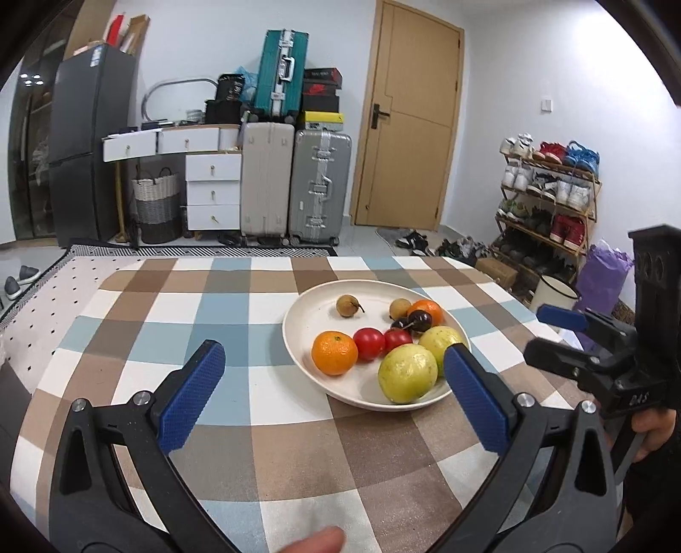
[request] Farther one, the wooden door located at (413, 115) or the table located at (273, 460)?
[reply] The wooden door
[request] Range to the point at (427, 317)?
[reply] 305 mm
[request] please estimate depth for the point at (426, 89)
[reply] 2078 mm
[request] Find the real distance, not the image one, between the point at (516, 306) and the wooden door located at (413, 115).
[reply] 2382 mm
[request] I need to know which is nearer the camera, the point at (516, 306) or the white plate located at (298, 323).
[reply] The white plate located at (298, 323)
